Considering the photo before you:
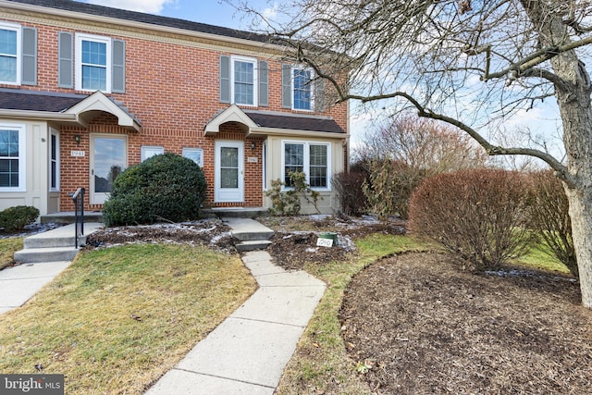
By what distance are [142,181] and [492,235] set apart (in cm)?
736

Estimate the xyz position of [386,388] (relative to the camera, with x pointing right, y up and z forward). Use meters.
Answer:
(0.65, -1.38, 2.13)

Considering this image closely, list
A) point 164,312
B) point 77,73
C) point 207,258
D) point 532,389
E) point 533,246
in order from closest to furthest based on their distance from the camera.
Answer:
point 532,389 < point 164,312 < point 533,246 < point 207,258 < point 77,73

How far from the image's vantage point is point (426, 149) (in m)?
10.2

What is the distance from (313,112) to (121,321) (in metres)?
10.1

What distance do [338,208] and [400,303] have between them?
731cm

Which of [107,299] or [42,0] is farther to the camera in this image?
[42,0]

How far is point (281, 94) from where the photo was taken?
441 inches

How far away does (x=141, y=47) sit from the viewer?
958 cm

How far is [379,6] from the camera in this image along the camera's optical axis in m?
4.08

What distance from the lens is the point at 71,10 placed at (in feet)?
29.4

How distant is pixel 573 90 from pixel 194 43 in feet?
33.8

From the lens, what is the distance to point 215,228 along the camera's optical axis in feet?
23.7

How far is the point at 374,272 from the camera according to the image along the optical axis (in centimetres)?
470

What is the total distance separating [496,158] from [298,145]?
6.88 m

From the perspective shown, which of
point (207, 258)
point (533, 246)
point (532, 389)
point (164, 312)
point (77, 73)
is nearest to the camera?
point (532, 389)

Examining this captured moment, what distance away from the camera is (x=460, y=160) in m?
9.92

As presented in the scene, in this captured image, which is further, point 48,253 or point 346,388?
point 48,253

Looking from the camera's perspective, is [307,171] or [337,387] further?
[307,171]

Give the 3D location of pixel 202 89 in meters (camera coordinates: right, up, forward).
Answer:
(-3.26, 3.76, 10.24)

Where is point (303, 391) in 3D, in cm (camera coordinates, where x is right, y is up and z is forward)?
(6, -138, 210)

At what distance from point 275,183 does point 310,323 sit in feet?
22.3

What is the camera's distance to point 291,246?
627 cm
